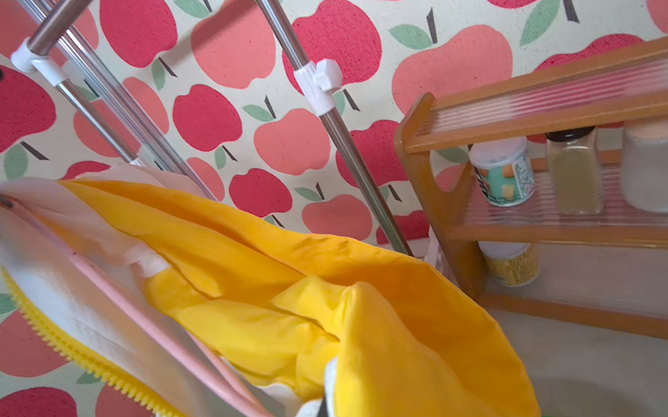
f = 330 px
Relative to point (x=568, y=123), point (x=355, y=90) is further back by 32 cm.
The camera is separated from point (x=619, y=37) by 40 cm.
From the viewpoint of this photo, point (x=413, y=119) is 38 cm away.
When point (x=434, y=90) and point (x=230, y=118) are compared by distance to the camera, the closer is point (x=434, y=90).
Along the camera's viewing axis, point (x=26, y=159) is 61 cm out.
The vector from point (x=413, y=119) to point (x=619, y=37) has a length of 30 cm.
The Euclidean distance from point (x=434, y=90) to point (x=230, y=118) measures 43 cm.
